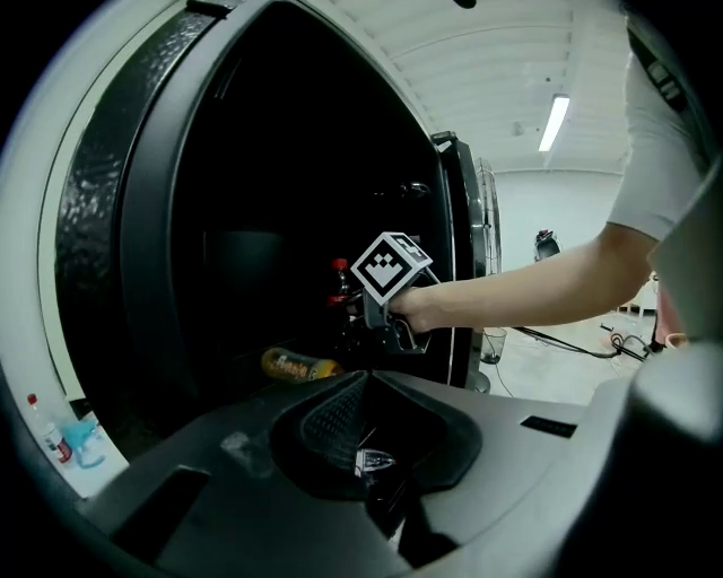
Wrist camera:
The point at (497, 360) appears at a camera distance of 112 cm.
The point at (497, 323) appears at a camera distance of 18 cm.
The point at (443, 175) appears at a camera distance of 26 cm.
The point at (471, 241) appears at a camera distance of 25 cm.
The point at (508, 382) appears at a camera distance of 88 cm.
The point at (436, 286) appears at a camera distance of 21 cm.
